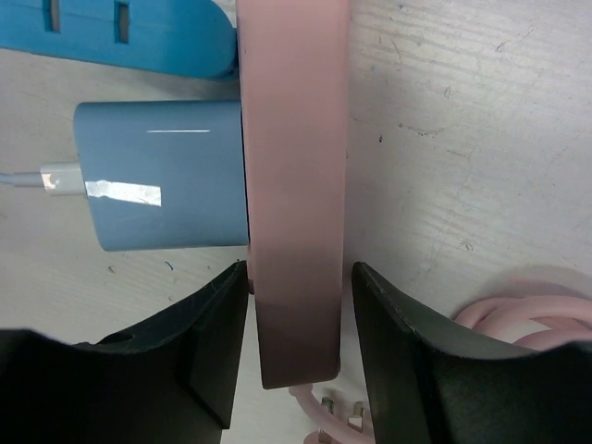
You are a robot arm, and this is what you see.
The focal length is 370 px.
What's the actual width across the light blue charger located at (x=162, y=176), in centimeters? Reply in plain English.
Answer:
The light blue charger located at (x=162, y=176) is approximately 4.7 centimetres in width.
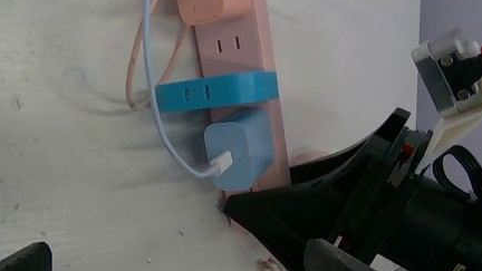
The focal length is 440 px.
What's the actual width across the blue plug located at (x=218, y=90), in centimeters? Reply in plain English.
Answer:
The blue plug located at (x=218, y=90) is approximately 1.8 centimetres in width.
